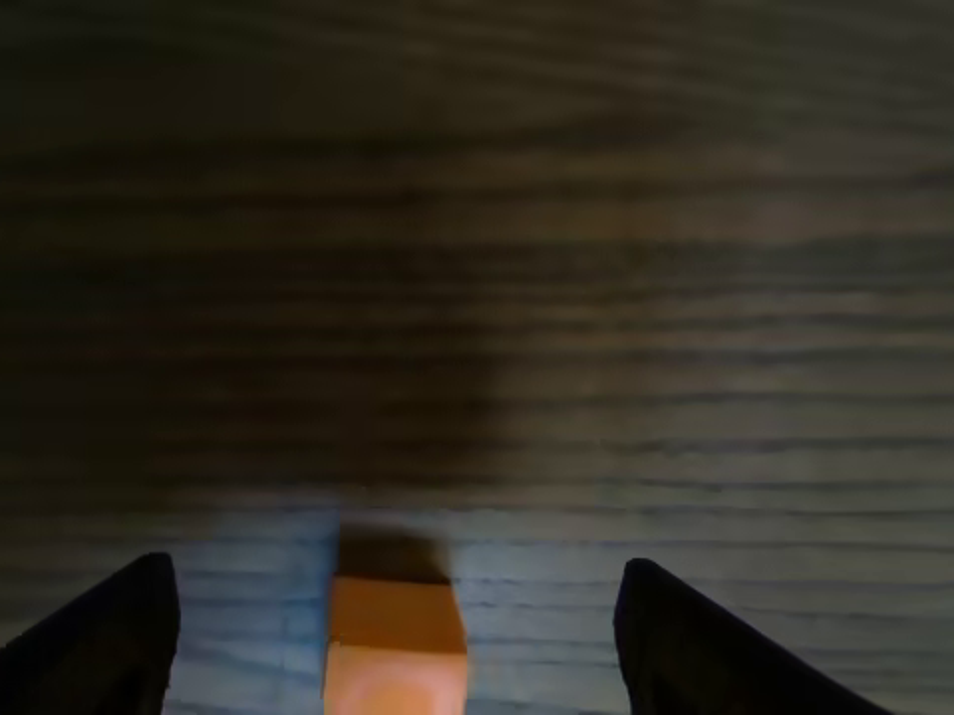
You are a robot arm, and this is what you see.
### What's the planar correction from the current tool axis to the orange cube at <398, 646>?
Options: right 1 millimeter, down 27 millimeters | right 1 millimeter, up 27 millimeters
right 1 millimeter, down 27 millimeters

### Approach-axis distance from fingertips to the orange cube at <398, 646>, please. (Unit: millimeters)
13 millimeters

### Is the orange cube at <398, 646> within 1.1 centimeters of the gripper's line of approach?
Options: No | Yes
No

